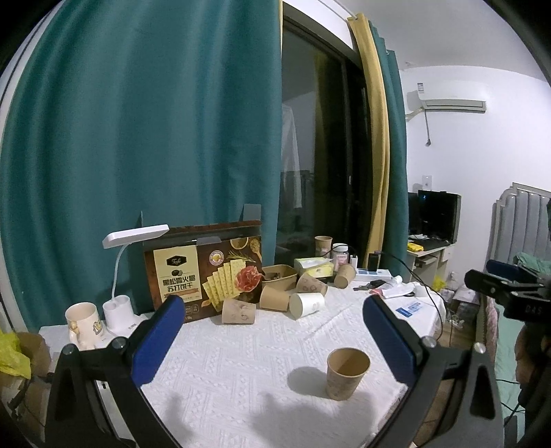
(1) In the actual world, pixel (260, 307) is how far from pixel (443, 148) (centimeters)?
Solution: 237.2 cm
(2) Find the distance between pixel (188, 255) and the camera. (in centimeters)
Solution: 50.3 cm
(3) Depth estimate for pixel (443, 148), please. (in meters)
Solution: 1.556 m
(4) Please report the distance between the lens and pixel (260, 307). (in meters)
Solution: 0.609 m
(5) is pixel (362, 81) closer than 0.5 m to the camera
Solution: No
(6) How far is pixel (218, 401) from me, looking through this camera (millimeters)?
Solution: 281 mm
